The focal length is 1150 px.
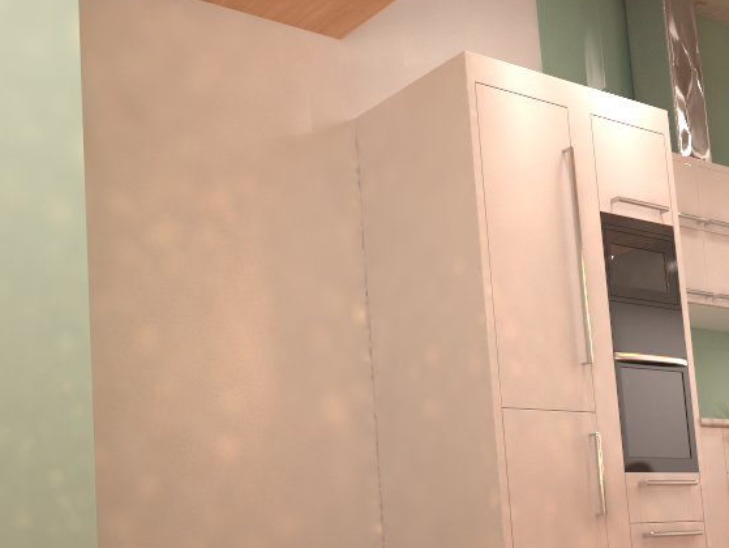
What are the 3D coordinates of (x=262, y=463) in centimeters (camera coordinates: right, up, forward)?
(-39, -72, 436)

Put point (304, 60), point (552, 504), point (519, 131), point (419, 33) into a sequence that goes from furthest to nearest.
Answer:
point (419, 33) → point (304, 60) → point (519, 131) → point (552, 504)

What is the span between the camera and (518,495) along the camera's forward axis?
412 centimetres

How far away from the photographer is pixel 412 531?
14.6ft

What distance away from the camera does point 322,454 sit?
4535 mm

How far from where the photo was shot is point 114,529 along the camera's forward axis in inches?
156

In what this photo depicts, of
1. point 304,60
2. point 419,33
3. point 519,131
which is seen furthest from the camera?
point 419,33

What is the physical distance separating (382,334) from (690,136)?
7.30ft

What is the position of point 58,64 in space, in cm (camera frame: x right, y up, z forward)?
(-64, 43, 251)

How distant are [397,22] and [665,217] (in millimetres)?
1487

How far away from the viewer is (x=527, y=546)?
13.4 feet

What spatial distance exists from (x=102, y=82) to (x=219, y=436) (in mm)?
1367

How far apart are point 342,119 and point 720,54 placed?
9.44 feet

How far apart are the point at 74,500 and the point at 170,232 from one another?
86.9 inches

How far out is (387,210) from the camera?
15.8ft

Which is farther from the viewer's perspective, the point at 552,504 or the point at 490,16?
the point at 490,16

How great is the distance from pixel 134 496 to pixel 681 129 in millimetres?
3439

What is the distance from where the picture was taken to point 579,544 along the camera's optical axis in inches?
167

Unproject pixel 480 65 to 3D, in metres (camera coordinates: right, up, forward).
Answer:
(0.45, 0.79, 4.56)

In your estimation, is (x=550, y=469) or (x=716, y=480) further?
(x=716, y=480)

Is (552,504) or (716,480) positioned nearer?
(552,504)

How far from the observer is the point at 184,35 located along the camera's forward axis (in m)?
4.67

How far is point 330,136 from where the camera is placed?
16.3ft
